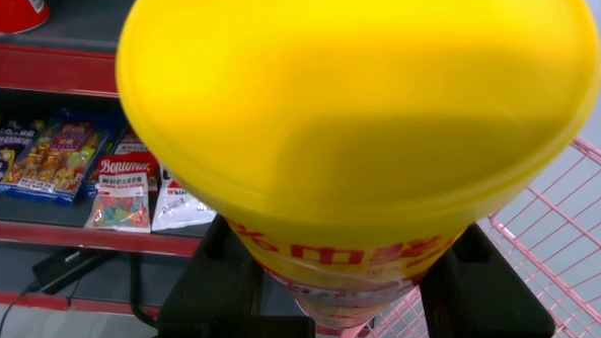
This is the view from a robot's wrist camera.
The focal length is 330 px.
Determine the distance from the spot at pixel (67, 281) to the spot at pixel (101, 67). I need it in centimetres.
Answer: 94.3
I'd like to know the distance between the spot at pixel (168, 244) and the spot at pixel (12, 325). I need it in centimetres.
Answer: 74.7
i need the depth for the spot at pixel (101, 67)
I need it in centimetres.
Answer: 31.1
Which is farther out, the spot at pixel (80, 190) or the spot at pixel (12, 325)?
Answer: spot at pixel (12, 325)
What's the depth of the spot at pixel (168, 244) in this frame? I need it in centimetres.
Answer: 66.2
